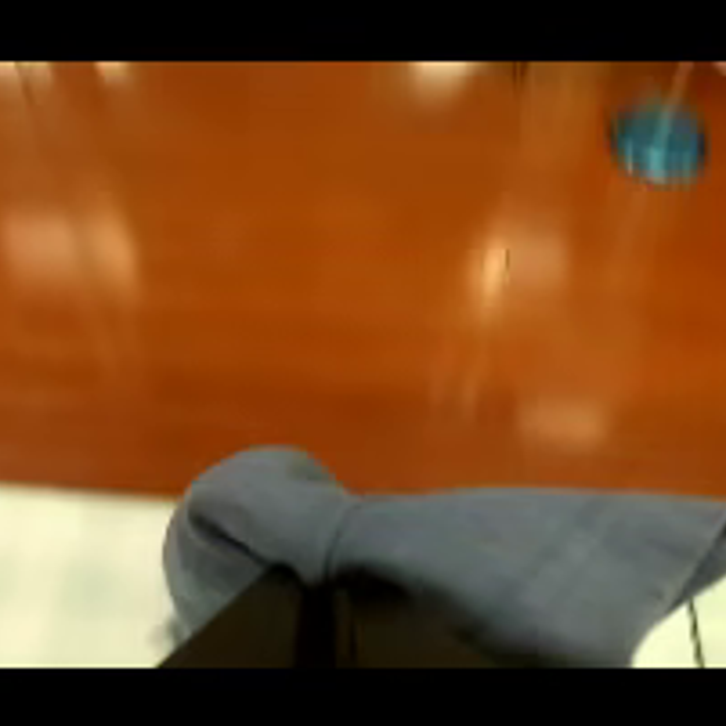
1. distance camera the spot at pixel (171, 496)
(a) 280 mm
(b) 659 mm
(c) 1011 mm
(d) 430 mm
(b) 659 mm
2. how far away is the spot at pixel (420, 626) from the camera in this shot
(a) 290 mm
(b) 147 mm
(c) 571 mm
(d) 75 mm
(b) 147 mm
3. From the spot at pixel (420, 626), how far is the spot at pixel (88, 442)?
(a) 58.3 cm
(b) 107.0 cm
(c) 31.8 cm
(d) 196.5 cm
(a) 58.3 cm
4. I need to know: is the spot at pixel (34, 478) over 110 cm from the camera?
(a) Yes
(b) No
(b) No
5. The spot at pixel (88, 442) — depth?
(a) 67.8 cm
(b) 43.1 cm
(a) 67.8 cm
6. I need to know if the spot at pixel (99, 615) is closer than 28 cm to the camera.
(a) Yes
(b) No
(b) No
